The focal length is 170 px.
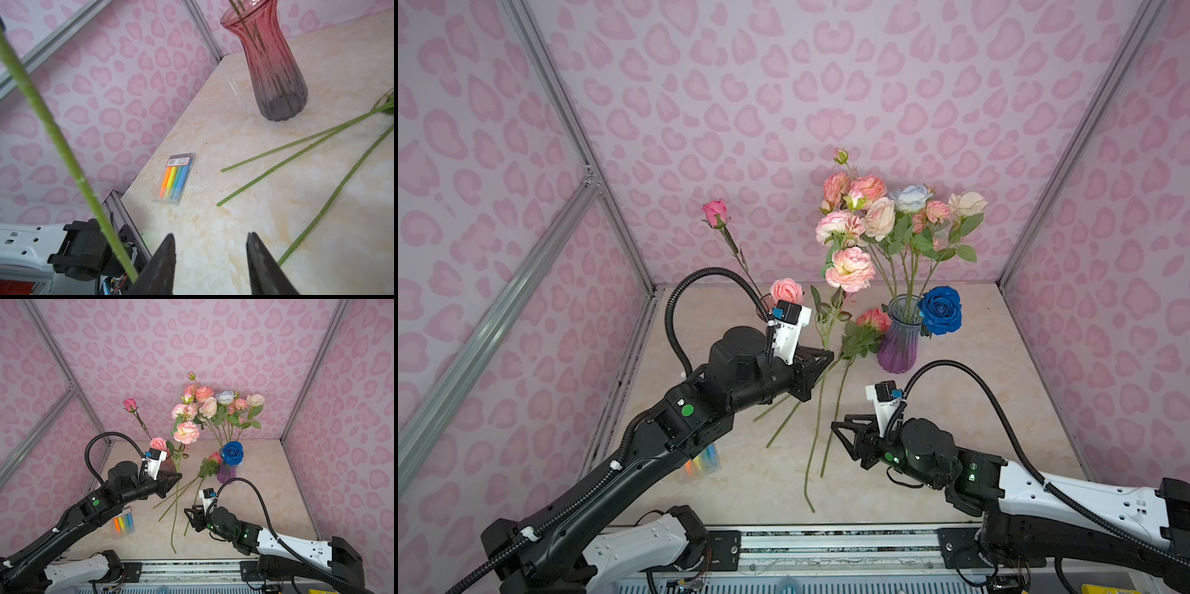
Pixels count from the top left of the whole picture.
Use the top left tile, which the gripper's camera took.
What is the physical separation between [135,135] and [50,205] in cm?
33.4

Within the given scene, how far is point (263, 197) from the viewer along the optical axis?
28.7 centimetres

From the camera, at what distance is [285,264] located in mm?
219

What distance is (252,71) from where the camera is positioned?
1.023 ft

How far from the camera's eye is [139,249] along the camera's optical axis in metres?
0.399

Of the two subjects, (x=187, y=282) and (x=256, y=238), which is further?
(x=187, y=282)

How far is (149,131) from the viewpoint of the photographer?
70.4 centimetres

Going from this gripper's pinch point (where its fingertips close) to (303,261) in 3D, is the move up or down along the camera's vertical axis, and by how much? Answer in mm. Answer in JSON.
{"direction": "down", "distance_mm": 91}

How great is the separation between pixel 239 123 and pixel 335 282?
33.2cm

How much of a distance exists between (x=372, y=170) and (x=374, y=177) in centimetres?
1.2

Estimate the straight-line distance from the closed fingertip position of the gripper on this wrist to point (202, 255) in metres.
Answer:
0.247

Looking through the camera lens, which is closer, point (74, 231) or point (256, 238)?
point (256, 238)

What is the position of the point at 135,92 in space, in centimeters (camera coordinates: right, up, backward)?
(-23.0, 19.6, -64.7)

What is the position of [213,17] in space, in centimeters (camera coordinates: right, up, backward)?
(7.0, 50.3, -67.9)

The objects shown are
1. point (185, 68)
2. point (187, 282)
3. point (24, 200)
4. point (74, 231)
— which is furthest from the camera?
point (185, 68)

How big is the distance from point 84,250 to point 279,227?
1.093 ft

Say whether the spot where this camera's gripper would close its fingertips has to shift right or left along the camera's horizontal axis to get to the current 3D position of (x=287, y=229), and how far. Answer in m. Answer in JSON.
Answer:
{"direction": "right", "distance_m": 0.131}

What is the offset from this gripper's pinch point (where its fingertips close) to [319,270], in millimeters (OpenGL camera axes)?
(147, -94, -101)

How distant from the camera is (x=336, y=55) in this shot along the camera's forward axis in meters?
0.359

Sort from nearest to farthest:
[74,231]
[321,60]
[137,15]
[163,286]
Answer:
[163,286], [74,231], [321,60], [137,15]

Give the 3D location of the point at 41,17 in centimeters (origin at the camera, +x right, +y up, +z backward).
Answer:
(-41.3, 32.8, -48.0)

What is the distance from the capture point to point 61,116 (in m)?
0.543

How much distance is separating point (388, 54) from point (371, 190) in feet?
0.878

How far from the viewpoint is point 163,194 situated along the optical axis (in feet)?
1.443

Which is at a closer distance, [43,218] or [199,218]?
[199,218]

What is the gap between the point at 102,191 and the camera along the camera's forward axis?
2.129ft

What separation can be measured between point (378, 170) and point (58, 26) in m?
0.784
